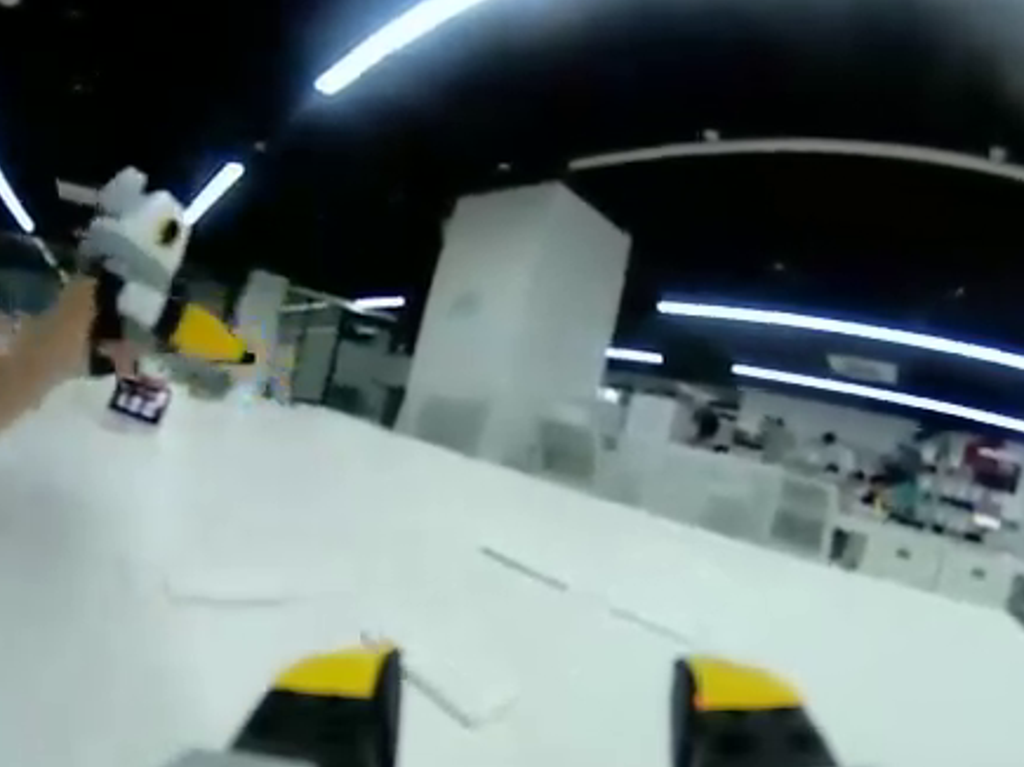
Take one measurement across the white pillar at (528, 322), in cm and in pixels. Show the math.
True size ≈ 140.0 cm
Opposite edges: (429, 298), (610, 342)
Apparent size = sqrt((610 - 429)^2 + (342 - 298)^2) = 186 px
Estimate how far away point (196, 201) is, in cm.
362.8
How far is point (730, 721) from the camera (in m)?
0.072
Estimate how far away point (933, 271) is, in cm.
280.6
